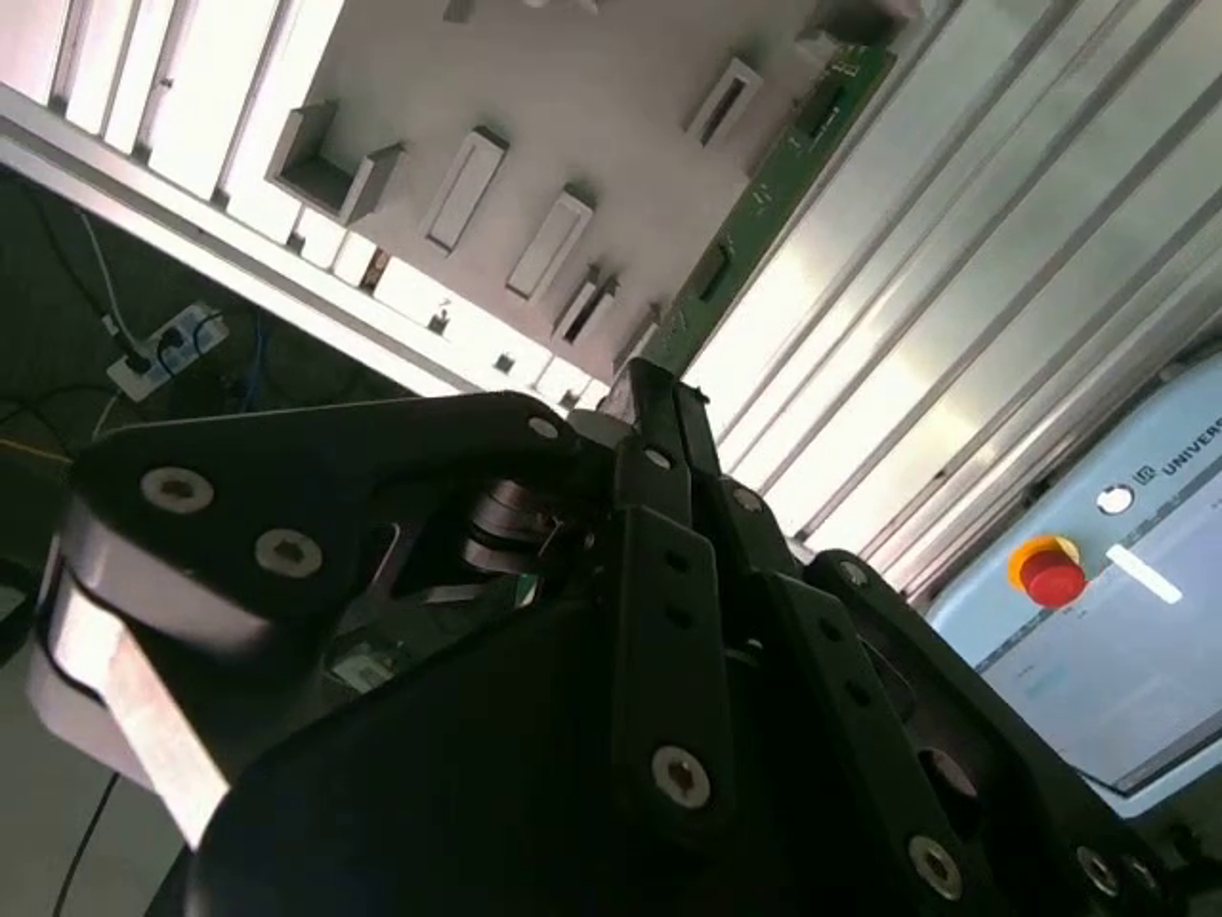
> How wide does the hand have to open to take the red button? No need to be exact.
About 30 mm.
